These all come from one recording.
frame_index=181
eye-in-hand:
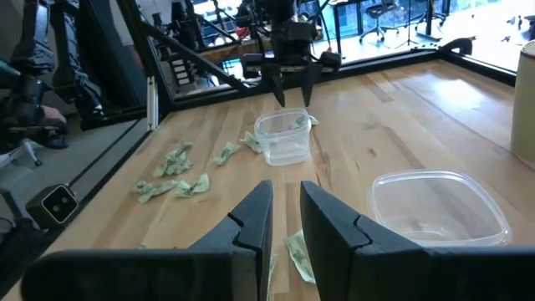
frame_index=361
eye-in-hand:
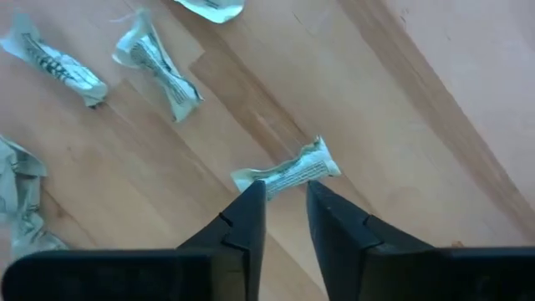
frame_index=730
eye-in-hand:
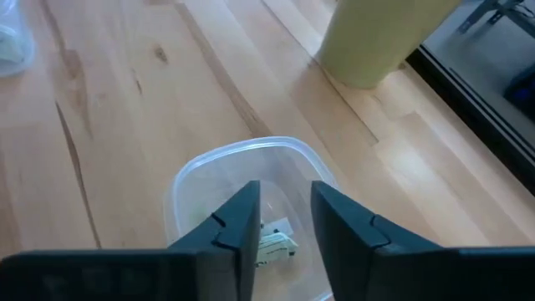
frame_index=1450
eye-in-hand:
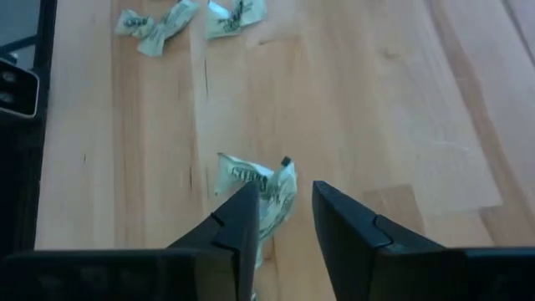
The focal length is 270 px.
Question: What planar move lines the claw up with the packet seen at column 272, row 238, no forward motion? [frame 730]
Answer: 6 mm left / 58 mm down

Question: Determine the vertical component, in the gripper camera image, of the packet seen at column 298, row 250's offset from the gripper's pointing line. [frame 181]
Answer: 130 mm down

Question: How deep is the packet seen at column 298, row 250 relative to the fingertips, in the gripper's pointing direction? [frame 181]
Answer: approximately 117 mm

